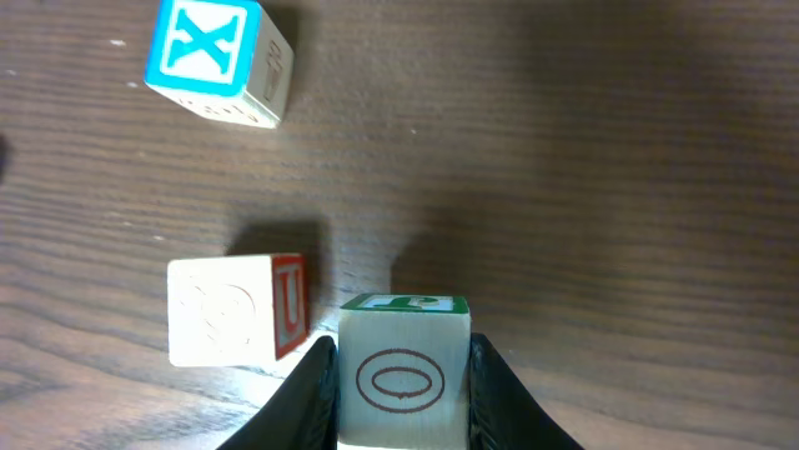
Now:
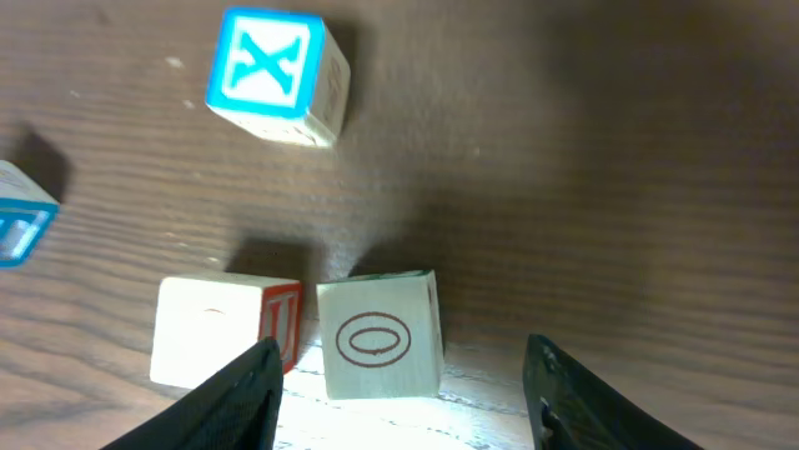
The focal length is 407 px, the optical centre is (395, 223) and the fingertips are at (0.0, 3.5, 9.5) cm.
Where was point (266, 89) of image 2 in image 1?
[203, 68]
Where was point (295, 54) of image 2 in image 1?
[232, 33]
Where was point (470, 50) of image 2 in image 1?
[408, 37]
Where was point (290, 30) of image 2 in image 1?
[227, 10]
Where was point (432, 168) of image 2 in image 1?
[372, 147]
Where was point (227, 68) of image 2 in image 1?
[165, 46]
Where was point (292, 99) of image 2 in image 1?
[229, 77]
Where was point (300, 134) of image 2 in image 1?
[240, 113]
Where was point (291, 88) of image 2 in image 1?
[228, 67]
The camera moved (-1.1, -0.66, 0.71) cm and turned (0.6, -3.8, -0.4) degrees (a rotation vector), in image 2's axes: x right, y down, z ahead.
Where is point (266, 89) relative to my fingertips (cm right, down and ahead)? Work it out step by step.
Match in image 1: (203, 68)
Lens distortion: small
Without the rotation = (203, 68) rotated by (-0.6, 3.8, 0.4) degrees = (237, 76)
Shift in x = 237 - 266 = -29 px
Pixels from centre = 237 - 395 = -158 px
Depth = (focal length × move right - pixels from centre × move ahead) / shift = (407 × (-1.1) - (-158) × 0.71) / (-29) = (-447.7 - (-112.18)) / (-29) = -335.52 / (-29) = 11.6 cm
Right of the camera = (x - centre x) × depth / focal length = (266 - 395) × 11.6 / 407 = -3.7 cm
Down from the camera = (y - centre y) × depth / focal length = (89 - 223) × 11.6 / 407 = -3.8 cm
From the fingertips = (right, down, depth) - fingertips = (-3.7, -3.8, 11.6) - (0.0, 3.5, 9.5) = (-3.7, -7.3, 2.1) cm
Is that point where the fingertips would close? no
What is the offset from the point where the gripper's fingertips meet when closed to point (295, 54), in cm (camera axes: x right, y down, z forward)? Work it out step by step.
Match in image 1: (232, 33)
Lens distortion: small
Without the rotation = (232, 33) rotated by (-0.6, 3.8, 0.4) degrees = (265, 42)
Shift in x = 265 - 295 = -30 px
Pixels from centre = 265 - 395 = -130 px
Depth = (focal length × move right - pixels from centre × move ahead) / shift = (407 × (-1.1) - (-130) × 0.71) / (-30) = (-447.7 - (-92.3)) / (-30) = -355.4 / (-30) = 11.8 cm
Right of the camera = (x - centre x) × depth / focal length = (295 - 395) × 11.8 / 407 = -2.9 cm
Down from the camera = (y - centre y) × depth / focal length = (54 - 223) × 11.8 / 407 = -4.9 cm
From the fingertips = (right, down, depth) - fingertips = (-2.9, -4.9, 11.8) - (0.0, 3.5, 9.5) = (-2.9, -8.4, 2.3) cm
Is that point where the fingertips would close? no
